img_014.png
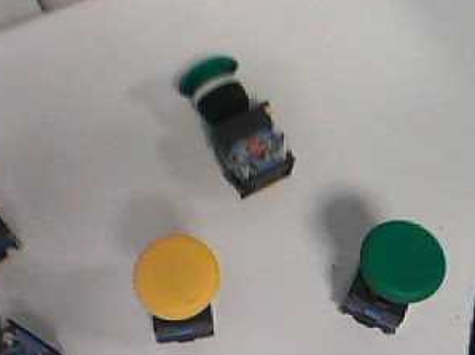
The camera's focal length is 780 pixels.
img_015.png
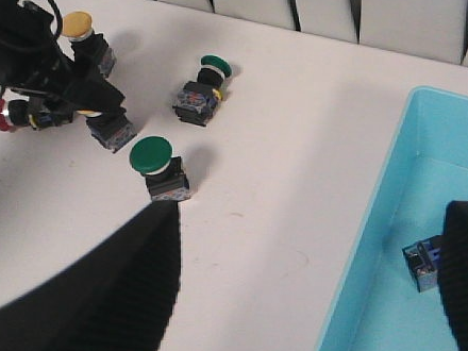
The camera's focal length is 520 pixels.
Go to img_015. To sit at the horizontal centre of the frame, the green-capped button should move right.
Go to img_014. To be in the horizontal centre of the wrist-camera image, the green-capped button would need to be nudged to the left.
